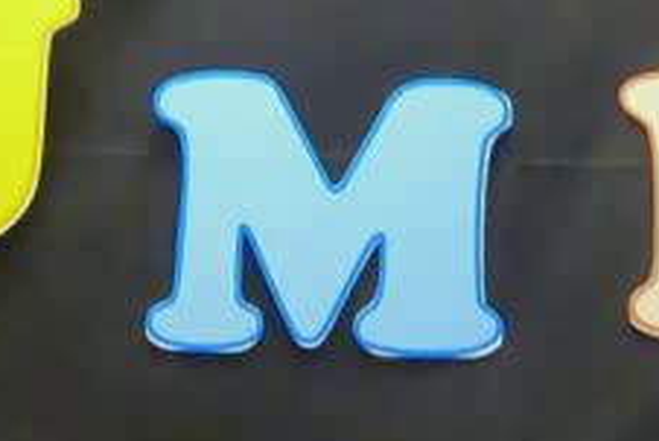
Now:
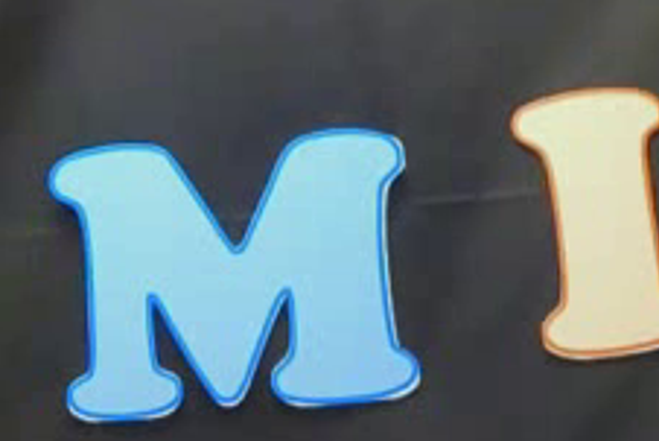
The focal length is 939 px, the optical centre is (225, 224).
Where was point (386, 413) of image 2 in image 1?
[463, 372]
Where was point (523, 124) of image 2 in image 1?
[631, 96]
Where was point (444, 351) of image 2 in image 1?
[530, 315]
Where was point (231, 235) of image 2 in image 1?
[330, 173]
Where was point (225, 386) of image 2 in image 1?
[307, 327]
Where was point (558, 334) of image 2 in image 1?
[644, 310]
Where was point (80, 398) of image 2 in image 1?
[158, 325]
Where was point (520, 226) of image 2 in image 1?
[618, 197]
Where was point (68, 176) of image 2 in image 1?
[173, 99]
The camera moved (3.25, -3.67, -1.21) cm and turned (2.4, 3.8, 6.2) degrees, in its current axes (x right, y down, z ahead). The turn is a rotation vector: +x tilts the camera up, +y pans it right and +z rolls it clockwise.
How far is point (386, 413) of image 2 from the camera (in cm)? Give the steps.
Match in image 1: (463, 372)
Lens distortion: too large to triangulate
Depth by eye: about 88.1 cm
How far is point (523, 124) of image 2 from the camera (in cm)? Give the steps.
Match in image 1: (631, 96)
Lens distortion: too large to triangulate
Depth by eye: about 91.3 cm
